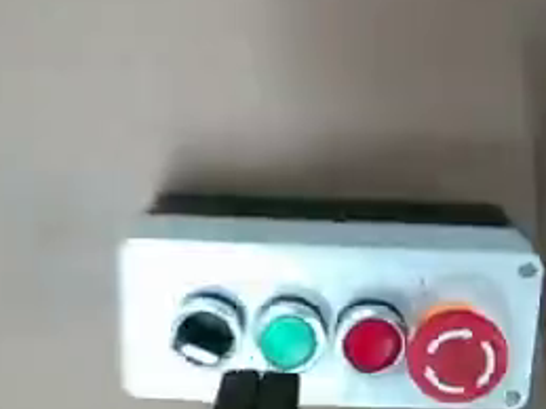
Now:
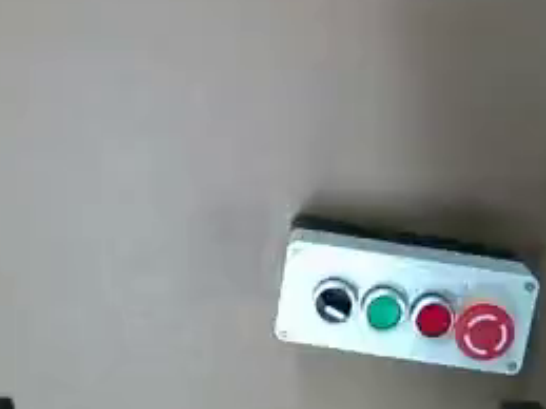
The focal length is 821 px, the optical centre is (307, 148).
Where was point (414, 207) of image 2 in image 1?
[337, 161]
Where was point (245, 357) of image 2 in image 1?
out of view
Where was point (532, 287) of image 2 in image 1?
[532, 271]
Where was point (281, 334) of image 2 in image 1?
[131, 388]
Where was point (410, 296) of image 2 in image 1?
[330, 309]
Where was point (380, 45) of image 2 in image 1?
out of view
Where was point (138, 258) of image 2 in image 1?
out of view
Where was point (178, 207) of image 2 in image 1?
out of view
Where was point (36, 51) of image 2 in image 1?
out of view
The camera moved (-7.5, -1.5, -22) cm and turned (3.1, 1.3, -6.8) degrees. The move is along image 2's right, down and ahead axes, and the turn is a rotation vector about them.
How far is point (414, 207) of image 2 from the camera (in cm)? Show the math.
Same point in image 1: (337, 161)
Lens distortion: small
With the camera's turn undone = (337, 161) rotated by (-3.1, -1.3, 6.8) degrees = (314, 208)
Parallax in x = 314 - 414 = -100 px
Pixels from centre = 314 - 307 = 7 px
Depth = (focal length * move right - pixels from centre * move ahead) / parallax = (821 * (-7.5) - 7 * (-22)) / (-100) = (-6157.5 - (-154)) / (-100) = -6003.5 / (-100) = 60.0 cm
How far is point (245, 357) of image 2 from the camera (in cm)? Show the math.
Same point in image 1: out of view, so can't triangulate
Estimated depth ≈ 62.7 cm
